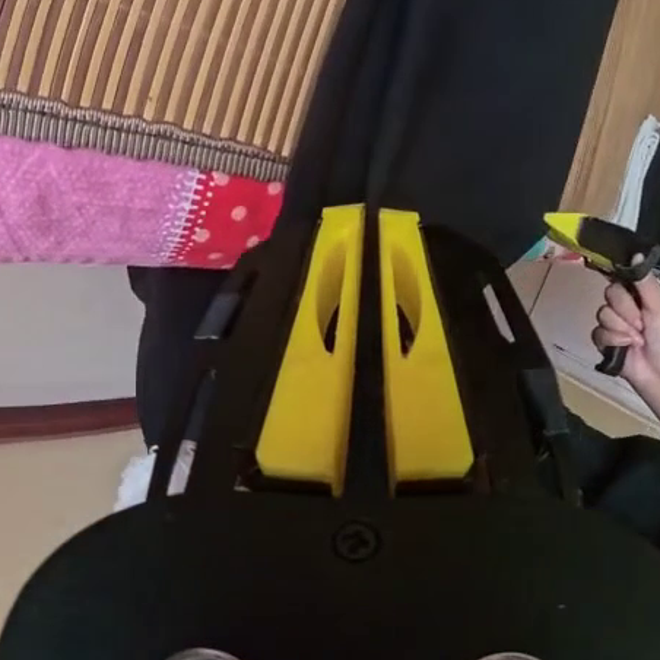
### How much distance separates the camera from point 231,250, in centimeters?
That's 20.5 cm.

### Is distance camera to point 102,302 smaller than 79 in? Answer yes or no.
Yes.

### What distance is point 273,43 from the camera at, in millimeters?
142 mm.

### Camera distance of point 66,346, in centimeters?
Roughly 82.5 cm.

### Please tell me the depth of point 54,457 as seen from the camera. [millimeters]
I'd say 819 mm.

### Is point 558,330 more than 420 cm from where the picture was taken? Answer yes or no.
No.

